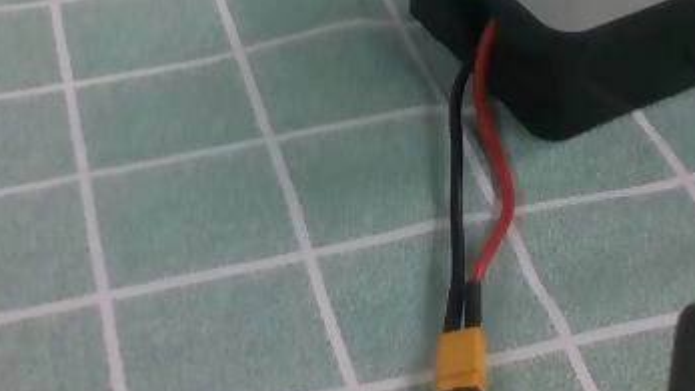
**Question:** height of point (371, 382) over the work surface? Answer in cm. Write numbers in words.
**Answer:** zero centimetres

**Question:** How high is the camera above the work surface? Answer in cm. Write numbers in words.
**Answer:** twenty-one centimetres

